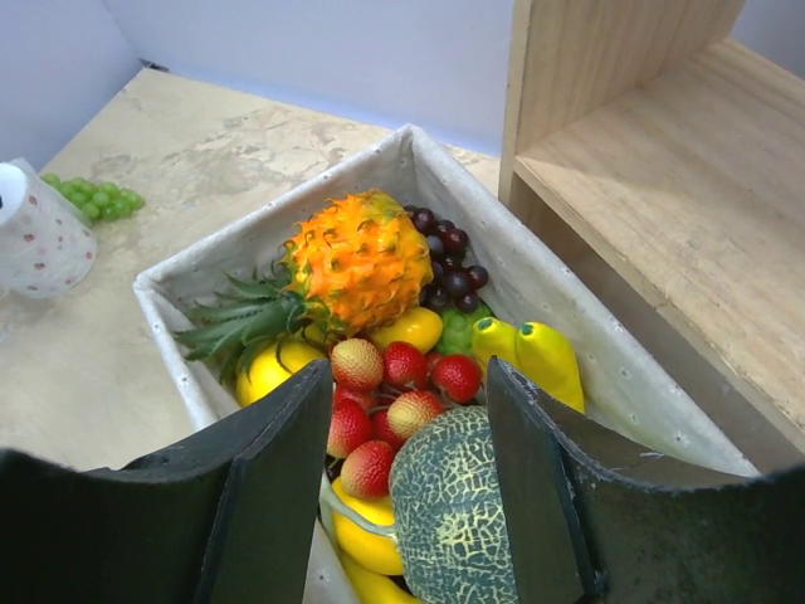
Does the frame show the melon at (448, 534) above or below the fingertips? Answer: below
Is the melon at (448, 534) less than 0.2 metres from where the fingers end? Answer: yep
